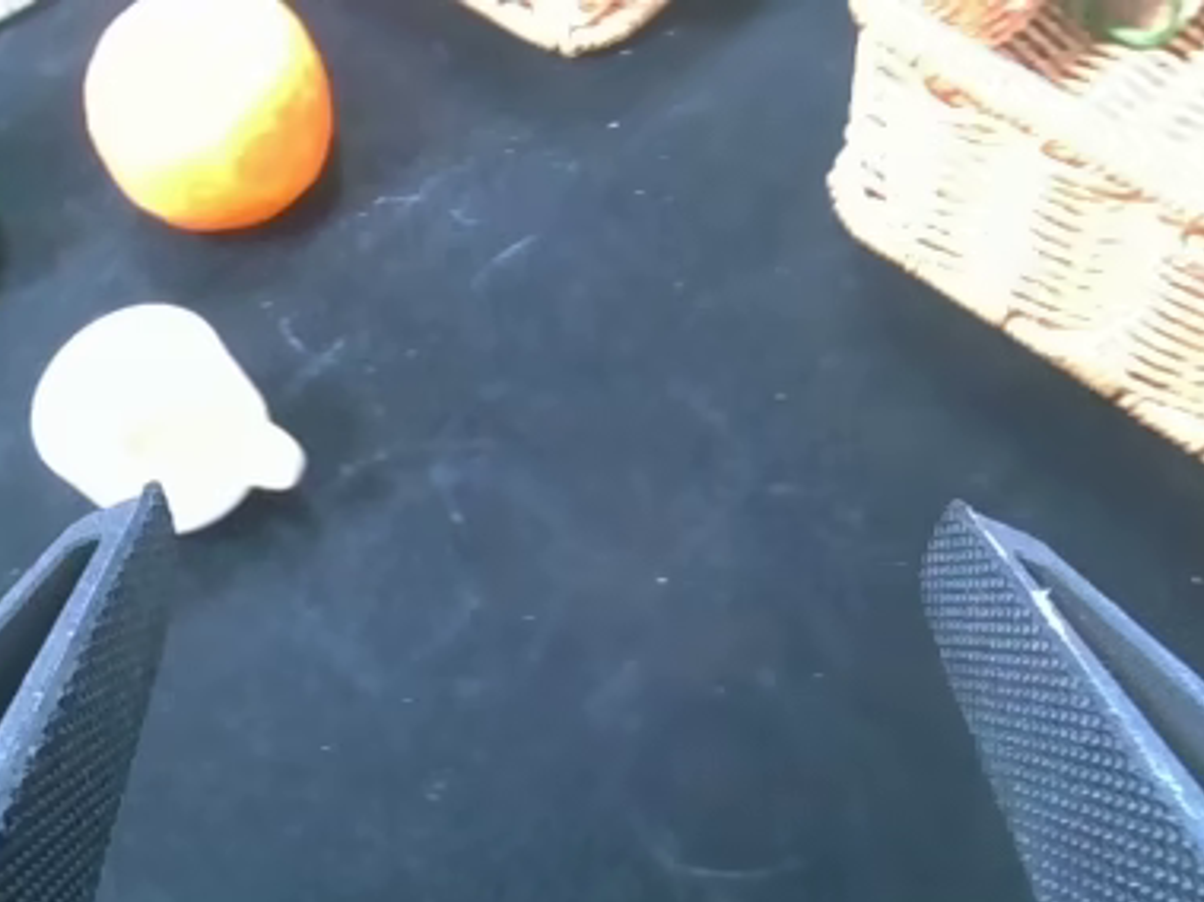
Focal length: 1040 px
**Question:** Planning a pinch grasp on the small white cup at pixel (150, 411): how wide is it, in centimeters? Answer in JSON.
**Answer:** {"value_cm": 5.4}

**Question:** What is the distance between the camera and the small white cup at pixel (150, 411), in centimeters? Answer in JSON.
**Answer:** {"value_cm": 26.9}

